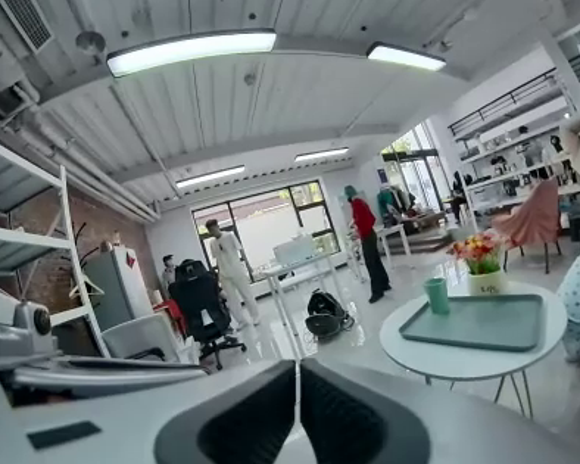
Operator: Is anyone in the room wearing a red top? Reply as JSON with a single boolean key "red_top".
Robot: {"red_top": true}
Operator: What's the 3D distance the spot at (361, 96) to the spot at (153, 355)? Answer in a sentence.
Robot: I'd say 3.99 meters.
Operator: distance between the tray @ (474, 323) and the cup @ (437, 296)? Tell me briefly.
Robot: Approximately 0.13 meters.
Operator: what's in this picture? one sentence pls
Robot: A fisheye view from a gripper of a busy indoor workspace with people standing near large windows, office furniture, shelving, and a round table with flowers and a tray on the right.
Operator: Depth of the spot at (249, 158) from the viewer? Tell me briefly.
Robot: Depth: 4.12 meters.
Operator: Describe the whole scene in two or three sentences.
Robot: A wide-angle view of a bright, open workspace with a white ceiling, strip lights and a glossy floor, with the dark gripper jaws at the bottom edge. On the right is a round white table holding a green tray, a green cup and a pot of colourful flowers, with a pink chair and shelves behind it. Several people are further back near the windows, with a black office chair, a tall white table and a black bag on the floor.
